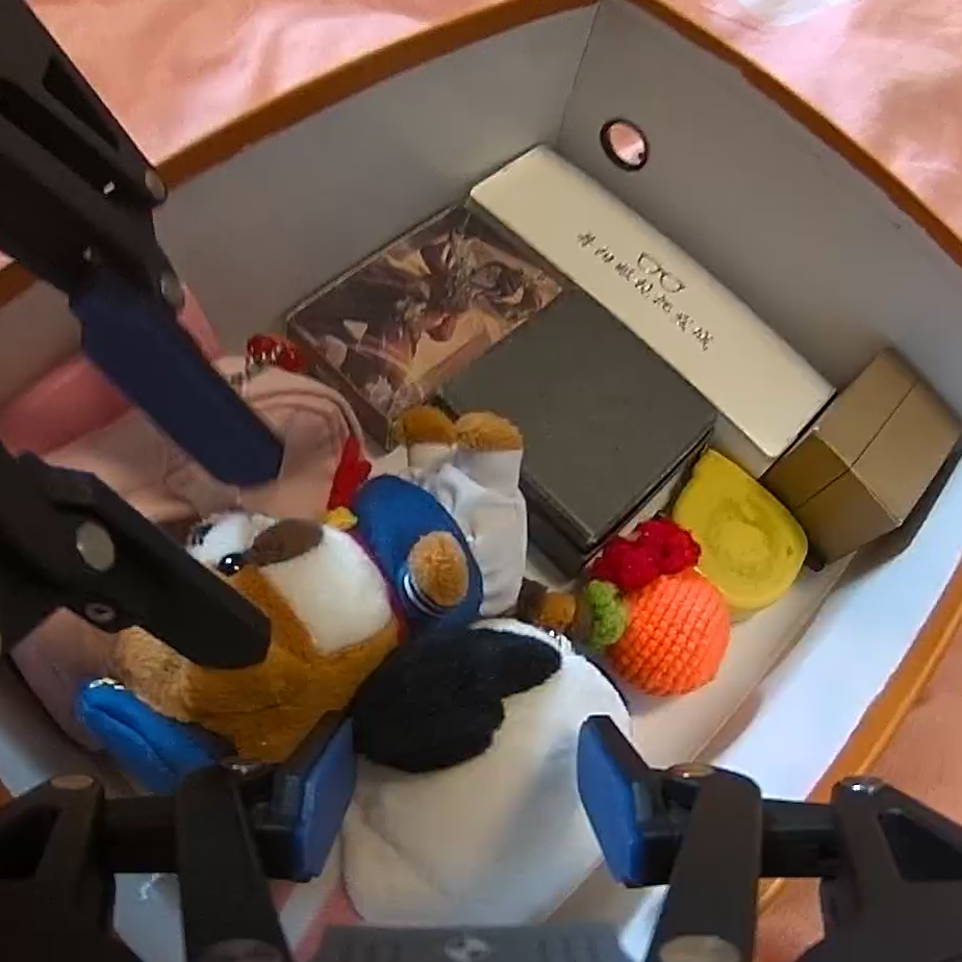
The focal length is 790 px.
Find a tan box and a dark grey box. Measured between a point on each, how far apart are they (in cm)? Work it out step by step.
Tan box: pixel (861, 441), depth ≈ 26.7 cm
Dark grey box: pixel (590, 431), depth ≈ 27.9 cm
Difference across the image ≈ 10.3 cm
Depth difference = 27.9 − 26.7 = 1.2 cm
Distance = √(difference across the image² + depth difference²) = √(10.3² + 1.2²) = 10.4 cm
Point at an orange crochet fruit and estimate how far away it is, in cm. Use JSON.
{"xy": [668, 634], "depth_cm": 25.7}
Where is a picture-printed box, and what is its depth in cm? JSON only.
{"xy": [424, 306], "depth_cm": 28.4}
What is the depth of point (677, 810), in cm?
9.4
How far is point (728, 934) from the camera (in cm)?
6.1
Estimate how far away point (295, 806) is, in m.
0.094
